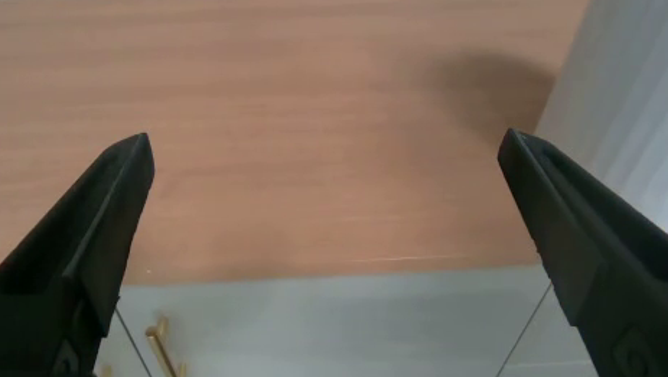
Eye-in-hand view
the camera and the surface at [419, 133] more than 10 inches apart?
Yes
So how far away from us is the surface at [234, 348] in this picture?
44.3 centimetres
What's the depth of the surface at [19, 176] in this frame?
41.2 centimetres
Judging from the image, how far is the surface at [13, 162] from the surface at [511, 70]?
56.0 centimetres
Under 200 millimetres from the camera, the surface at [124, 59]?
No
